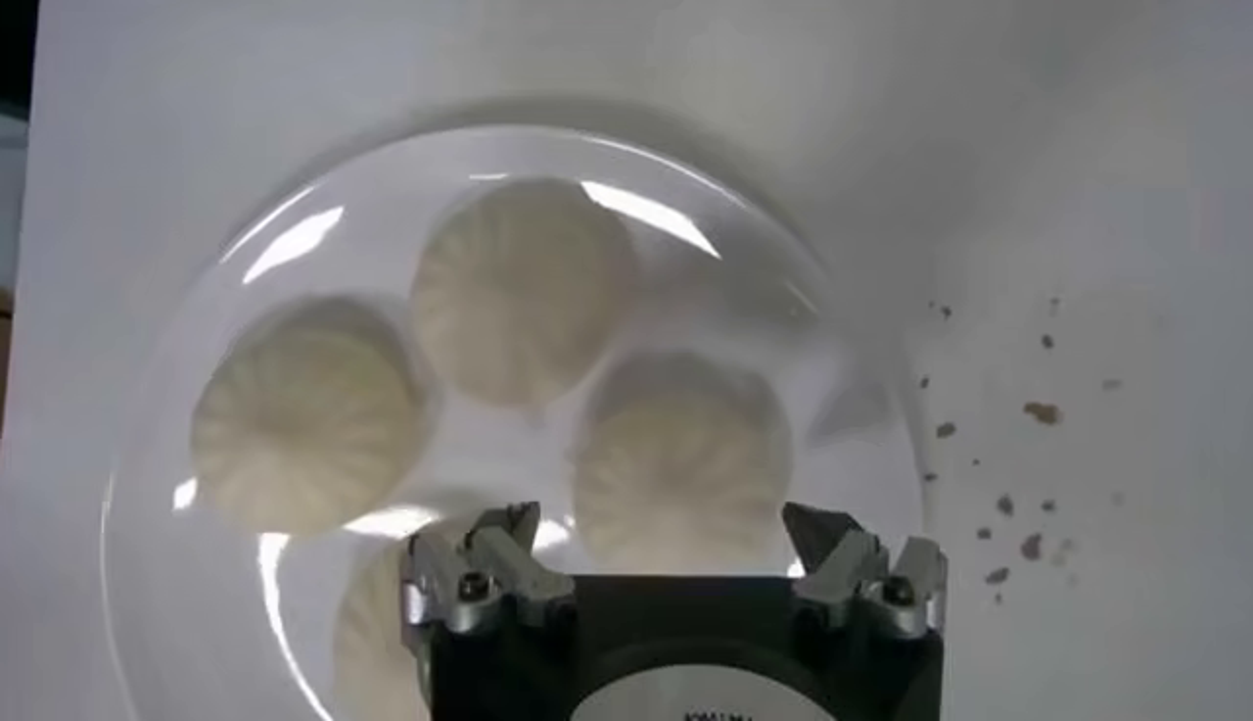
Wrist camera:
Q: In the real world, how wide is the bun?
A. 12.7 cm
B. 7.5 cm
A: B
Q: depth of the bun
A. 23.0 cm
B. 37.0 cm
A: A
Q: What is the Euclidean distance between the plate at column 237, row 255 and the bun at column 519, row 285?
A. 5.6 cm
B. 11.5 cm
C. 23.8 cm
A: B
